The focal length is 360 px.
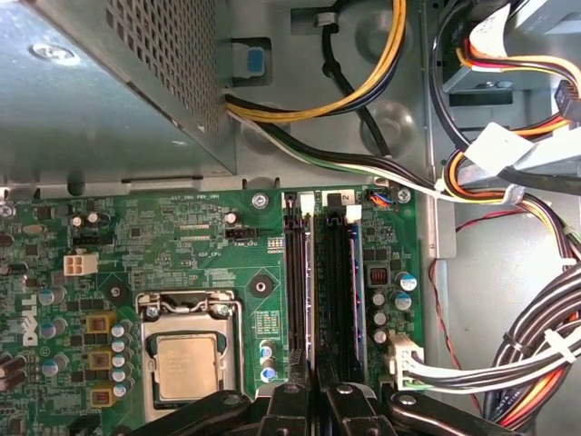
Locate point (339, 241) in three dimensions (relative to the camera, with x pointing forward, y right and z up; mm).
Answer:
(173, 24, -9)

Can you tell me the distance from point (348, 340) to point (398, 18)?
0.135 meters

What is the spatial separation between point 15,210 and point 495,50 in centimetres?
23.1

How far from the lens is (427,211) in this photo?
19.1cm

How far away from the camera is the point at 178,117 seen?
101 millimetres

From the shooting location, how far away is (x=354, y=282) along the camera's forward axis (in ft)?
0.551

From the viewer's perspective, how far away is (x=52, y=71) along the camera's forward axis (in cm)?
6.2

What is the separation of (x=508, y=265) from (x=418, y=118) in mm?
95

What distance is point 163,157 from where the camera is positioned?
5.46 inches

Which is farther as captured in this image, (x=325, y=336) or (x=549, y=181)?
(x=325, y=336)

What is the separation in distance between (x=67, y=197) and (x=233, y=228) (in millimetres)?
90

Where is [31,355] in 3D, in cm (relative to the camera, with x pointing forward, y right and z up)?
(18.5, -13.4, -6.9)

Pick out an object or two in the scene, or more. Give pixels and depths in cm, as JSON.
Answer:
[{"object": "processor", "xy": [186, 366], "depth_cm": 17.8}]

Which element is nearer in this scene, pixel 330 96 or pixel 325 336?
pixel 325 336

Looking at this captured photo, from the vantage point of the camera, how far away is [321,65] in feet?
0.641

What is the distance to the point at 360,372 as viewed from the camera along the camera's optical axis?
6.45 inches

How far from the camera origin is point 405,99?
194mm

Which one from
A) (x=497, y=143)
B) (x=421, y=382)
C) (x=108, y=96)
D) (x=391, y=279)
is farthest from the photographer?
(x=391, y=279)
